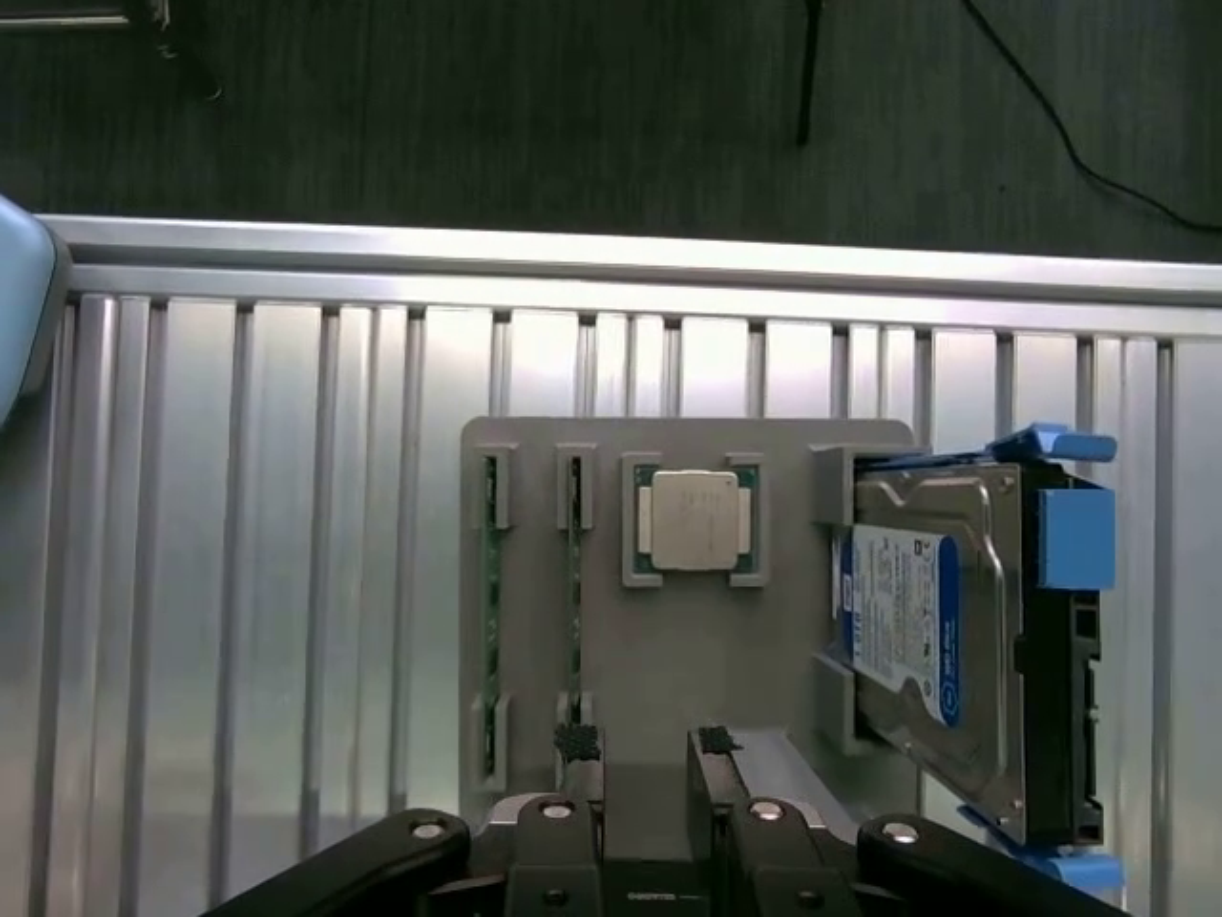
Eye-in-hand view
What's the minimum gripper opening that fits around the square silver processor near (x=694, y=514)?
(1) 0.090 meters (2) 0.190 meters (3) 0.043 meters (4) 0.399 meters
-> 3
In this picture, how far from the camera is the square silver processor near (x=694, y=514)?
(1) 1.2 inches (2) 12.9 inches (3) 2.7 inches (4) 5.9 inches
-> 2
